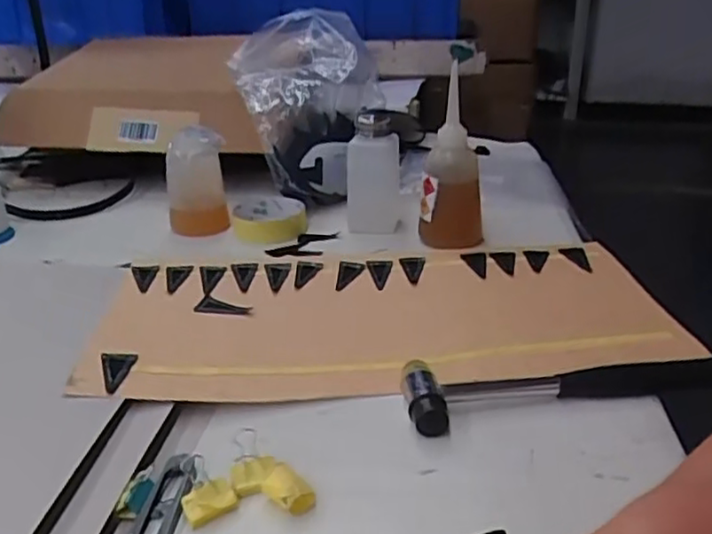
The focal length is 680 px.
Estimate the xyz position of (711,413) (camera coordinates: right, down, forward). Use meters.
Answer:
(0.234, 0.097, 0.444)

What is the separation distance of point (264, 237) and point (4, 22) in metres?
0.761

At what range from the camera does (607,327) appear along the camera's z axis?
52.7cm

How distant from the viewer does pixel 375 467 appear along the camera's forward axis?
0.398 m

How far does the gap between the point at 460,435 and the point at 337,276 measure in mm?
229

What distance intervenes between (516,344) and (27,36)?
105.3 centimetres

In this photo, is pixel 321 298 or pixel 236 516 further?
pixel 321 298

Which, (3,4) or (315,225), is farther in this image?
(3,4)

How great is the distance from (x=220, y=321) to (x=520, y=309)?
247mm

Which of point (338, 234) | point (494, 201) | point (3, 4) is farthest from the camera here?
point (3, 4)

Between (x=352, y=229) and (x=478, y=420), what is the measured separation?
0.357 m

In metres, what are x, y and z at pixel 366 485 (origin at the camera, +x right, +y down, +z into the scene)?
(0.006, 0.124, 0.383)

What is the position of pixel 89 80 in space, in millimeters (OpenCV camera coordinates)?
(-353, -247, 894)

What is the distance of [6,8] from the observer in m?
1.120

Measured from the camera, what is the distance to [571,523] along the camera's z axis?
0.359 m

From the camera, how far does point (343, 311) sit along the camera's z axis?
1.824 ft

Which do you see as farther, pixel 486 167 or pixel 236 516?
pixel 486 167

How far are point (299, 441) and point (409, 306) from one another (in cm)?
18.1

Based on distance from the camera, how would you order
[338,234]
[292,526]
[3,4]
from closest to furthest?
[292,526]
[338,234]
[3,4]

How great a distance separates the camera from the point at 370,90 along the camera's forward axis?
0.888 metres

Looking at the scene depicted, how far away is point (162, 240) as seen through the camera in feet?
2.437

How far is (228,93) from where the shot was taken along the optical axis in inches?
33.42

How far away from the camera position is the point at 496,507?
0.368m
